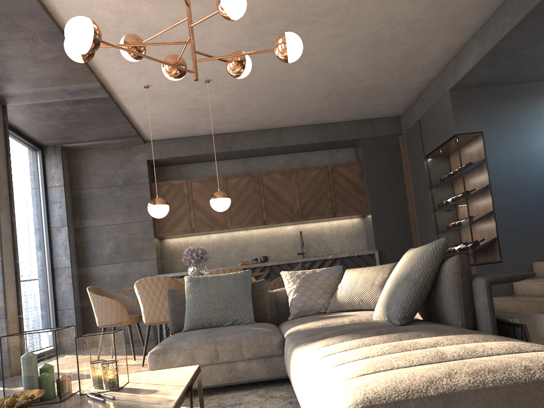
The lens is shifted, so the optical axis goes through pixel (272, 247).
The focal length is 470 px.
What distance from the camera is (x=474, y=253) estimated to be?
18.6 ft

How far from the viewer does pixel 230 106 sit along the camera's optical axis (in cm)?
631

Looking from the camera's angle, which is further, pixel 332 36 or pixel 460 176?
pixel 460 176

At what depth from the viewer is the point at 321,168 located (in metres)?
7.55

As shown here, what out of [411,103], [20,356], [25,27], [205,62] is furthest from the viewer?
[411,103]

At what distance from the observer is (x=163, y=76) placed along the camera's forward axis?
17.1ft

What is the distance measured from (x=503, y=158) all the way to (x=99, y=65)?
15.7ft

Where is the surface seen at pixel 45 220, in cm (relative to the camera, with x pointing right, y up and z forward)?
(-326, 39, 676)

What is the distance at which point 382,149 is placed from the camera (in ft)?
24.5

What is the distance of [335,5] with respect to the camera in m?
4.21

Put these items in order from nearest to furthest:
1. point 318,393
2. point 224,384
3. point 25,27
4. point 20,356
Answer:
1. point 318,393
2. point 20,356
3. point 224,384
4. point 25,27

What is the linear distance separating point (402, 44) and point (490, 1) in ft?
3.06

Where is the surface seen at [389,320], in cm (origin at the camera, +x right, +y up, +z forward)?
(61, -38, 244)

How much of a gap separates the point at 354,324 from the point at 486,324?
68 centimetres

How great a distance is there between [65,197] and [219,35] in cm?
369

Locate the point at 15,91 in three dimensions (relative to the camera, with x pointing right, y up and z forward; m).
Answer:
(-2.76, 1.67, 5.06)

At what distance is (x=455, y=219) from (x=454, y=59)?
76.4 inches

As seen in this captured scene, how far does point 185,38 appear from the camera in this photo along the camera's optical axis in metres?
4.48

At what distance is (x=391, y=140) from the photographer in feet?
24.5

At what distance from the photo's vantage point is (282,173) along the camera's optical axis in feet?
24.7

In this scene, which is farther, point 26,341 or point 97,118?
point 97,118

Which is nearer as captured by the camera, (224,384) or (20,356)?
(20,356)

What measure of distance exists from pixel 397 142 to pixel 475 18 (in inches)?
110
